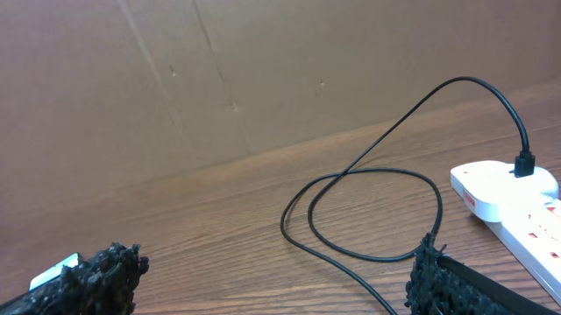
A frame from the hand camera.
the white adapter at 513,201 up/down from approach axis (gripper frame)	7.4 centimetres down
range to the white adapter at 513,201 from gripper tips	27.2 centimetres
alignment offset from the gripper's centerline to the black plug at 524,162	22.5 centimetres right and 4.1 centimetres down
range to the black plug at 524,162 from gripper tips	28.1 centimetres
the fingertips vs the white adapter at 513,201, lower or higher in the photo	lower
